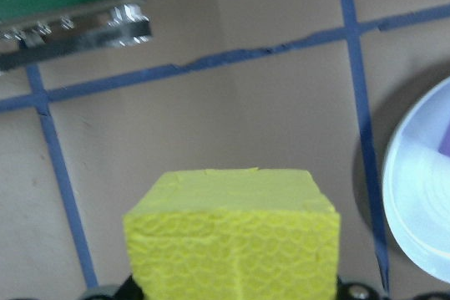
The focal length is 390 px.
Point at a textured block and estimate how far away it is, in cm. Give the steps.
Location: (232, 243)
Edge pixels: (127, 242), (337, 242)
Size in pixels = 337 - 127 = 210 px
True size ≈ 6.3 cm
Depth = focal length · true size / size in pixels = 390 · 6.3 / 210 = 11.7 cm
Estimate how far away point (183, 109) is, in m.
0.303
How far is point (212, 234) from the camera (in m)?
0.118
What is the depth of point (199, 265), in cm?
12.0
